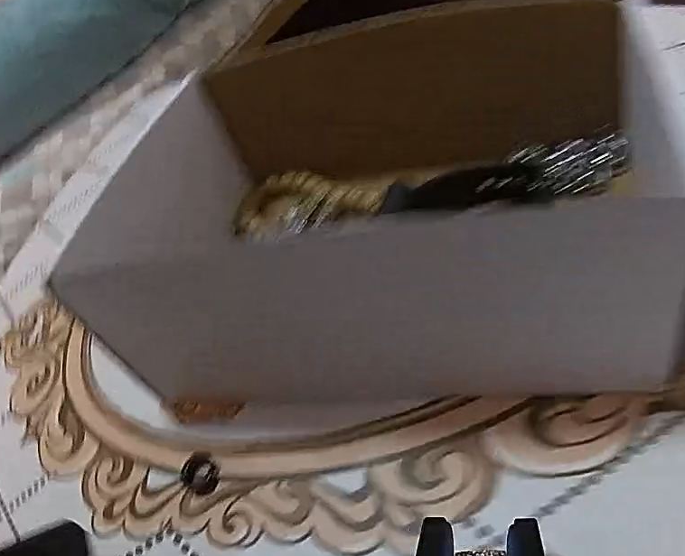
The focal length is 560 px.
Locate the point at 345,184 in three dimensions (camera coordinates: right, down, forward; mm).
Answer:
(0, -42, 248)

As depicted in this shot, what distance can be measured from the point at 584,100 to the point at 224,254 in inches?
5.88

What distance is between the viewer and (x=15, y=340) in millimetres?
288

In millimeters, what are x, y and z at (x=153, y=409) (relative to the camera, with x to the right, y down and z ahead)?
(-75, 46, 203)

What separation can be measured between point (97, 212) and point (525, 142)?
0.538ft

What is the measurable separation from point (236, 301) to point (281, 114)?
0.395 feet

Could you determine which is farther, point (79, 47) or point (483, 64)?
point (79, 47)

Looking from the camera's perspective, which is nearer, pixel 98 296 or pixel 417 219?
pixel 417 219

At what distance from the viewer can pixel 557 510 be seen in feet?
0.409

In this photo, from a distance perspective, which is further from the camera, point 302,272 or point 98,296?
point 98,296

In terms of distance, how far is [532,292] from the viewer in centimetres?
11.7

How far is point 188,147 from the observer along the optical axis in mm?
224

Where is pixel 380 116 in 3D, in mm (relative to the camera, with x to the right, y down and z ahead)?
(13, -67, 226)

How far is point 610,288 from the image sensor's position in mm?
110

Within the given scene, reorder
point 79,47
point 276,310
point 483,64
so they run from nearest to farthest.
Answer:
point 276,310 < point 483,64 < point 79,47

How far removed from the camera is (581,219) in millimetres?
98

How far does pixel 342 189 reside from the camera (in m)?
0.233

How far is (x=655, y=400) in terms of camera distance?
13.4 centimetres

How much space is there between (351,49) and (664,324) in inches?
6.06

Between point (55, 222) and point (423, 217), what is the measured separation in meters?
0.350

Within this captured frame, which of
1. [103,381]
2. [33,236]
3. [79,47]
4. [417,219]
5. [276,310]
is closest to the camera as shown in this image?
[417,219]

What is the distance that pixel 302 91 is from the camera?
0.225 meters

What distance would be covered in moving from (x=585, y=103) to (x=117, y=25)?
503 mm
